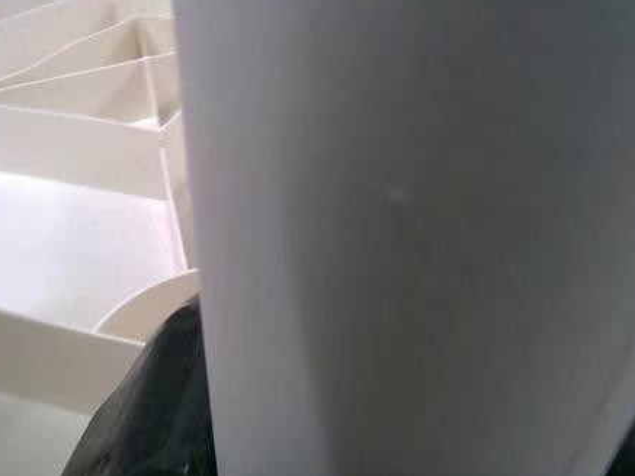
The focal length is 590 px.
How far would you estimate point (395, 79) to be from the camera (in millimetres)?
50

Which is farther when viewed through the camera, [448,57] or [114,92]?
[114,92]

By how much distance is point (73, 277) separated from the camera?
0.640ft

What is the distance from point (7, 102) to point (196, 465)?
271mm

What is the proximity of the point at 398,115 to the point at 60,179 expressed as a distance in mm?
234

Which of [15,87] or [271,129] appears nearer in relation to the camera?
[271,129]

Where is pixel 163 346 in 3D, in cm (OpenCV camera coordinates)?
(-1.8, 1.2, 6.8)

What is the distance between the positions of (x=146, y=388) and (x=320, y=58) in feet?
0.129

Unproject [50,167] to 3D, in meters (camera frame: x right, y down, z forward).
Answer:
(-0.116, -0.031, 0.254)

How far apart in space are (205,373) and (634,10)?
53 mm

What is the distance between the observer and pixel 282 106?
0.053 meters

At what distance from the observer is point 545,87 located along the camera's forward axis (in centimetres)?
4.9

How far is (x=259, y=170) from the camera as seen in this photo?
5.6 cm

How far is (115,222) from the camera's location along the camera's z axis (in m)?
0.230

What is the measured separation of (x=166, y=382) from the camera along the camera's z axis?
0.064 m

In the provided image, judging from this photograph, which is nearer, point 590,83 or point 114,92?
point 590,83

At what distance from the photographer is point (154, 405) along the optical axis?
0.062 meters

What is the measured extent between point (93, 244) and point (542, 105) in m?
0.196

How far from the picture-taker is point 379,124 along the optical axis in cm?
5.1

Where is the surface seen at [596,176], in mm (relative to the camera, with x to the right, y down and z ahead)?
(24, -5, 52)
